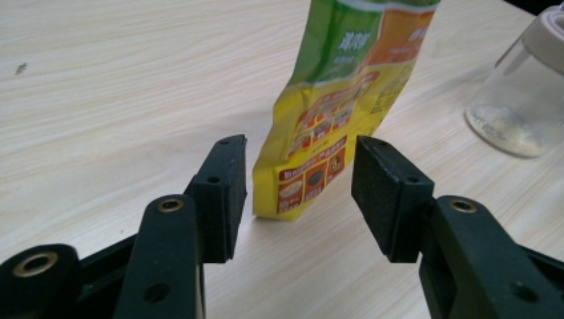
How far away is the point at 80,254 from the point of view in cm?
15.5

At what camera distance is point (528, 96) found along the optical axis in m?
0.224

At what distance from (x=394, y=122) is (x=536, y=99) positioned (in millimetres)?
104

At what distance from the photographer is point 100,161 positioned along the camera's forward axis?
7.59 inches

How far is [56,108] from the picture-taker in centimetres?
21.6

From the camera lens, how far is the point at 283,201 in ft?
0.542

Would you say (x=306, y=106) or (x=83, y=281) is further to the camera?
(x=306, y=106)

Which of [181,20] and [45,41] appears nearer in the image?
[45,41]

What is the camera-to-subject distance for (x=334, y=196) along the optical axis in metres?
0.202

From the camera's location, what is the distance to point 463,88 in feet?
1.023

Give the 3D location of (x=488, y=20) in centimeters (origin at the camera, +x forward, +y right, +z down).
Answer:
(44.4, 32.1, -21.6)

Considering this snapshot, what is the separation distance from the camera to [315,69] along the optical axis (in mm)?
110

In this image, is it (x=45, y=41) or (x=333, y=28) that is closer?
(x=333, y=28)

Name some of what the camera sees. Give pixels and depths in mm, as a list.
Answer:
- jar (519,100): 230 mm

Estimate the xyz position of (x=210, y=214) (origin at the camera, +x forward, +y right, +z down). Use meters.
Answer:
(0.080, -0.020, 0.015)

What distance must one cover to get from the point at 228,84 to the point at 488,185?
0.234 m

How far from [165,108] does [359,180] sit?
17.9cm

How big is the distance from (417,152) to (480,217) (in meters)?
0.185
